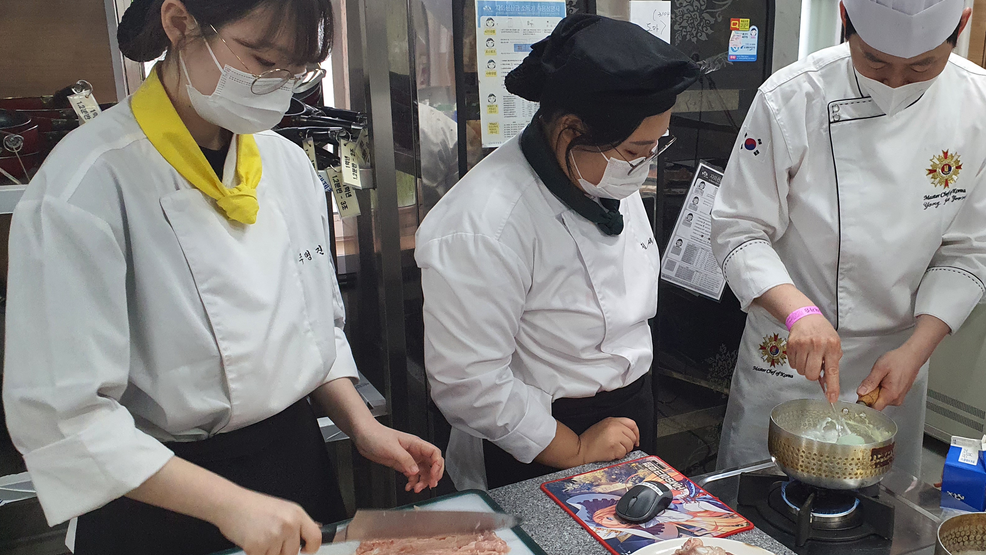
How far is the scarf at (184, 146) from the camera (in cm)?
113.0
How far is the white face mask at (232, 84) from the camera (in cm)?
104.5
